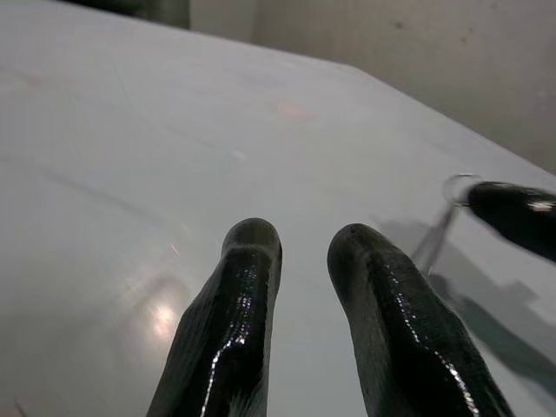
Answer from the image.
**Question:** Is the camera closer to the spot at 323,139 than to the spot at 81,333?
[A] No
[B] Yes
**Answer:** A

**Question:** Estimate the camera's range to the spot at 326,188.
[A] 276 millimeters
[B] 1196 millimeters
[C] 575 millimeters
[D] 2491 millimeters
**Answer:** A

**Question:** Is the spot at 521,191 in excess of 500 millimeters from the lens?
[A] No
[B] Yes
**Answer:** A

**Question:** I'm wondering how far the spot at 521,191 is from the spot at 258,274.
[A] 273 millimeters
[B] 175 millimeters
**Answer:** B

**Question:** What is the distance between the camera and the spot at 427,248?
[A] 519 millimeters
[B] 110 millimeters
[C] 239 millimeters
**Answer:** C

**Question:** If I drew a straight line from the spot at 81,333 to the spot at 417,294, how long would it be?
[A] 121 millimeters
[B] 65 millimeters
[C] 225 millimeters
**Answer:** A

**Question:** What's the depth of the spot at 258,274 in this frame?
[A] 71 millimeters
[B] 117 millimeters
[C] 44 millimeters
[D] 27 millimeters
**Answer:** A

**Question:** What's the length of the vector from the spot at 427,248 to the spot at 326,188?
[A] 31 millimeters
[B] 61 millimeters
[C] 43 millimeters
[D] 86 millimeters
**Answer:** D

